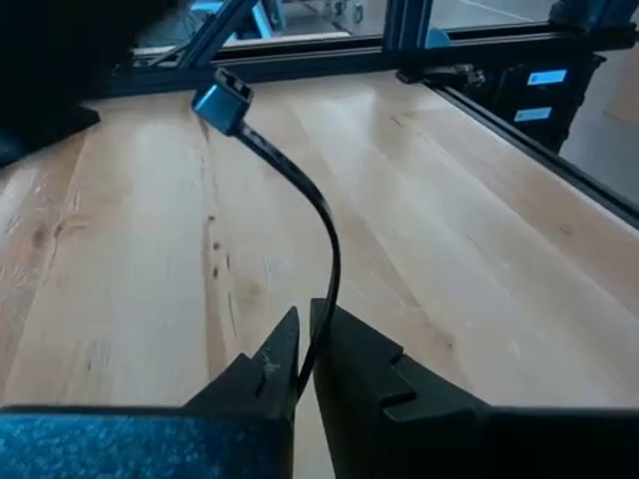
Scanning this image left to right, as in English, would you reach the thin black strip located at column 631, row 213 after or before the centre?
After
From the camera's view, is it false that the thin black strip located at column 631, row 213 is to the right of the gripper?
No
